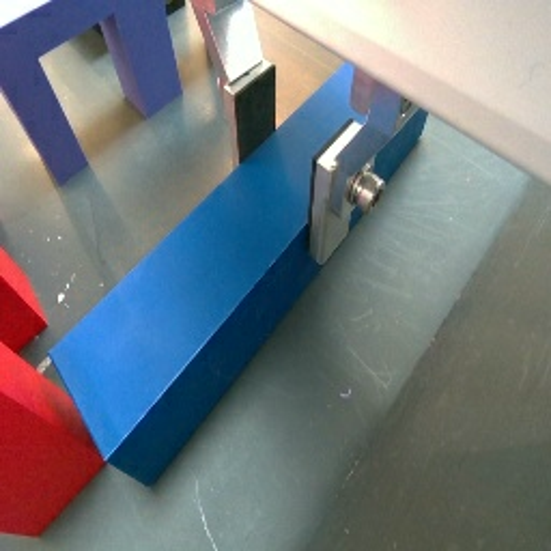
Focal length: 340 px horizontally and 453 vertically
[request] Distance from the surface at x=323, y=483 to the surface at x=201, y=414? No need to be exact. Don't use digits.
[reply] five centimetres
[request] Distance from the surface at x=168, y=306 to the surface at x=108, y=289? No need to be exact. Don't use digits.
[reply] seven centimetres
[request] Distance from the surface at x=93, y=128 to the surface at x=425, y=59? No need to be exact. Don't use digits.
[reply] twenty-two centimetres
[request] What's the camera's distance to the surface at x=93, y=128? No need to be exact. Don't use digits.
[reply] twenty-two centimetres
[request] I'd like the distance from the camera to the surface at x=201, y=414. No need to be exact. Don't use digits.
[reply] thirteen centimetres
[request] depth from camera for the surface at x=108, y=289
No need to be exact. Don't use digits.
[reply] seventeen centimetres
